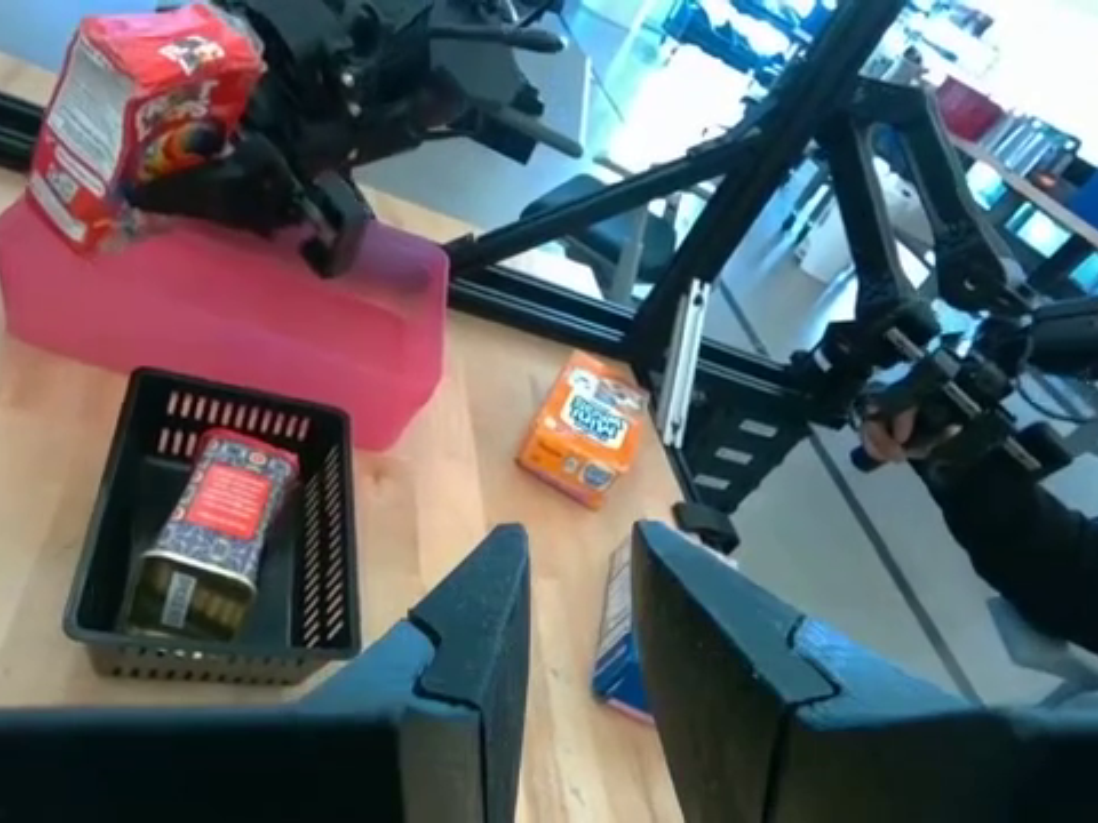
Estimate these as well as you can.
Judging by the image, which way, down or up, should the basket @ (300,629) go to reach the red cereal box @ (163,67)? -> Up
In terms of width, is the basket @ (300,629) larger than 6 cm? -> Yep
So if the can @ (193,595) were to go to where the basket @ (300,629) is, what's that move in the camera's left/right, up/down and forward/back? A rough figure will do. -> Right by 3 cm, down by 3 cm, forward by 5 cm
